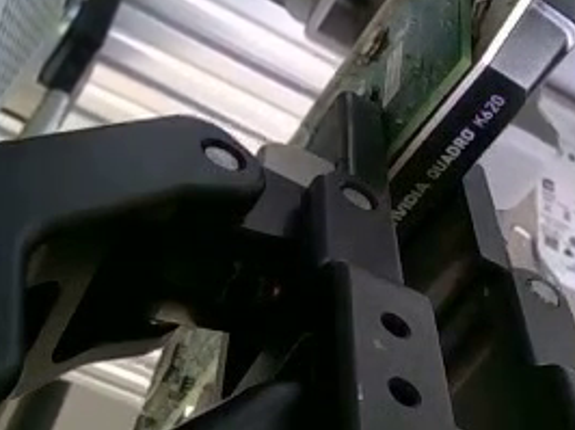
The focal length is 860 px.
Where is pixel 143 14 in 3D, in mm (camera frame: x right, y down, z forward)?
(-68, -96, 411)

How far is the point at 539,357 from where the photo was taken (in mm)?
102

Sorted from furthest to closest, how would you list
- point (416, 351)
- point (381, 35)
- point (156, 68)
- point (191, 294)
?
point (156, 68) → point (381, 35) → point (191, 294) → point (416, 351)

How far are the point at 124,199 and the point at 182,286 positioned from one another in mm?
19

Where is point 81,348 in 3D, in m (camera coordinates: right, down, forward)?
(-0.023, 0.015, 0.100)

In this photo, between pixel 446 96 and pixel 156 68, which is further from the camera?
pixel 156 68

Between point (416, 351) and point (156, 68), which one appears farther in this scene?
point (156, 68)

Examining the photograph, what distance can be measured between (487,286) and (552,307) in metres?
0.011

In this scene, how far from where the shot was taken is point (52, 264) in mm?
89

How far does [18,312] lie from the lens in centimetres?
7.4

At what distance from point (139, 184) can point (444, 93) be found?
0.172 ft

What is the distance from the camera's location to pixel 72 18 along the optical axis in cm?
37.7

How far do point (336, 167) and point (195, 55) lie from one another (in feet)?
1.004

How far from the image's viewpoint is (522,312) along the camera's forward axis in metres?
0.110

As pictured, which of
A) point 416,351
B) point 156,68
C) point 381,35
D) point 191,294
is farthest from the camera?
point 156,68

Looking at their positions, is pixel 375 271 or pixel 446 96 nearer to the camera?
pixel 375 271

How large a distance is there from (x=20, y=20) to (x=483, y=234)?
193 millimetres

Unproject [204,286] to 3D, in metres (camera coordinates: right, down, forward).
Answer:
(-0.010, 0.009, 0.108)

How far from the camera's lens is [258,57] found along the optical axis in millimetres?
416

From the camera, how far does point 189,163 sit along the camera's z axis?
10.2cm

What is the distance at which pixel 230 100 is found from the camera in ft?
1.439

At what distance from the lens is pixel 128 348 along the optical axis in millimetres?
105
